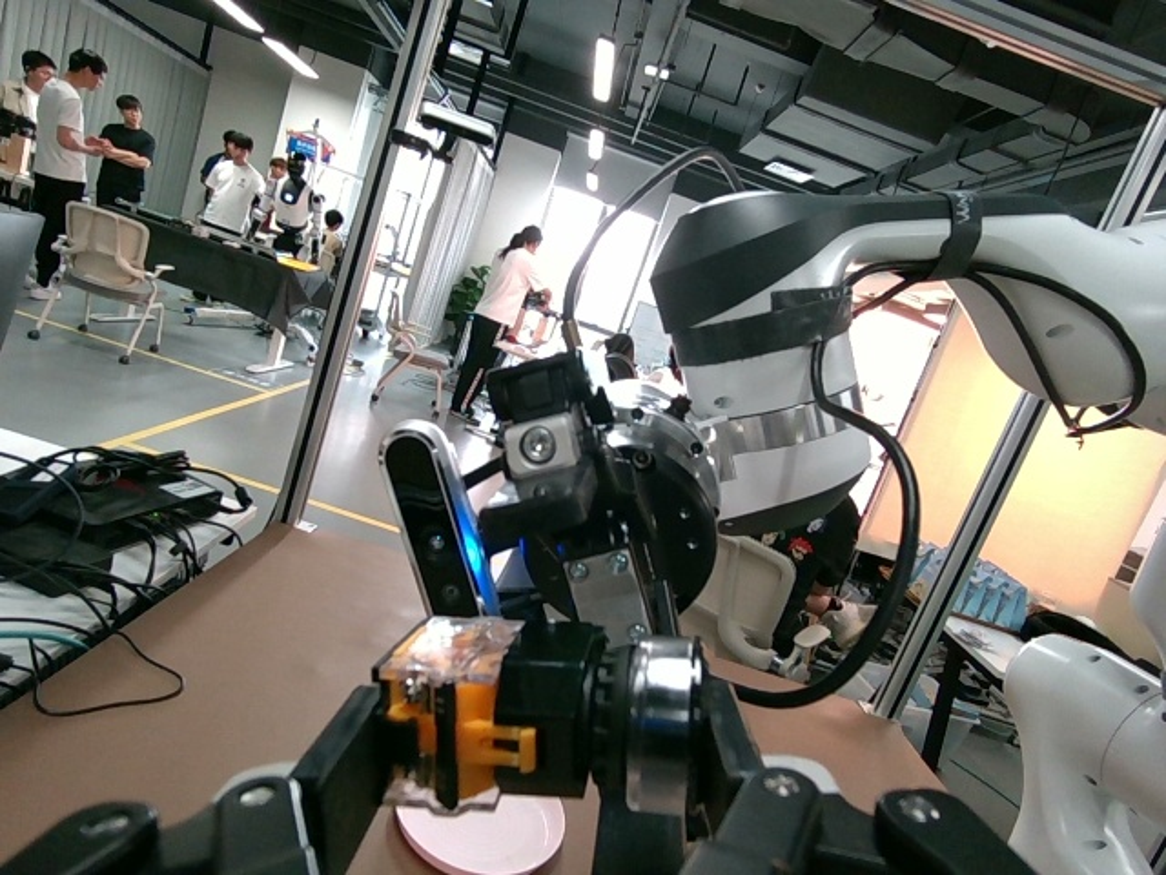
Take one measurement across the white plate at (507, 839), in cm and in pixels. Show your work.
Physical span ~ 16.7 cm
Opposite edges: (405, 834), (563, 834)
Span in the image = 563 - 405 = 158 px
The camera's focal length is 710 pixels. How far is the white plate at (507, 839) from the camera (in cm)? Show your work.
Distance from the camera = focal length * physical span / span in the image = 710 * 16.7 / 158 = 75.0 cm
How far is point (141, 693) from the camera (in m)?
0.748
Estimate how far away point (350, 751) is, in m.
0.130
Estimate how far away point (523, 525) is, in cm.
25.5
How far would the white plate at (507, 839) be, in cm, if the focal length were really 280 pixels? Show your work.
Distance from the camera = focal length * physical span / span in the image = 280 * 16.7 / 158 = 29.6 cm
